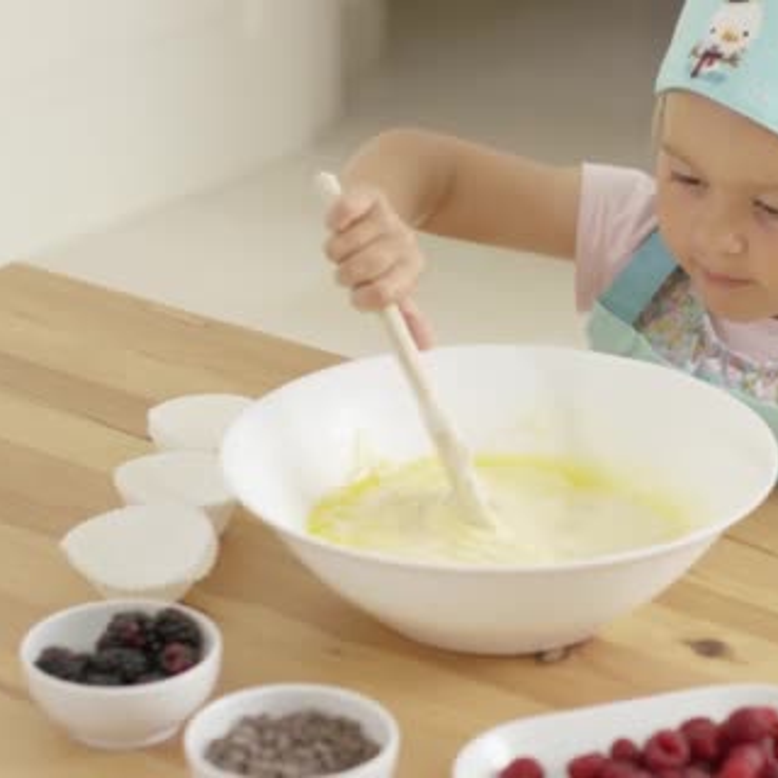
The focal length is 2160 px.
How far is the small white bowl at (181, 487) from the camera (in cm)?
126.7
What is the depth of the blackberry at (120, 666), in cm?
106.3
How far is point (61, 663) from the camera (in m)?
1.061
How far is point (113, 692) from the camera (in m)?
1.046
